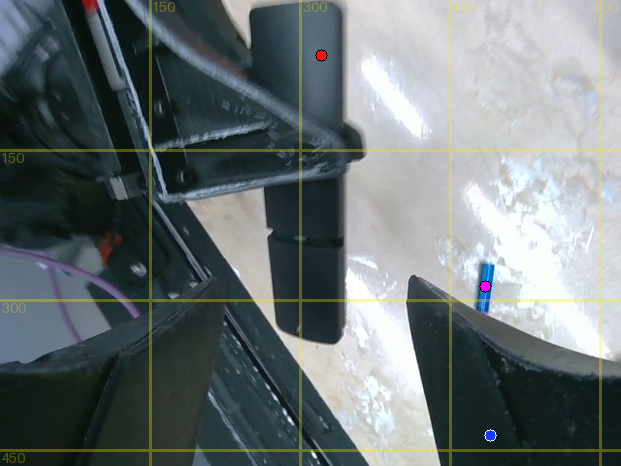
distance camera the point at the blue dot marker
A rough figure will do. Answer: Roughly 8 cm.
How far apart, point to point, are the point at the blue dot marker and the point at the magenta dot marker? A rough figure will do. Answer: It comes to 27 cm.
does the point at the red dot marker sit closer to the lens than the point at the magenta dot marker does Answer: yes
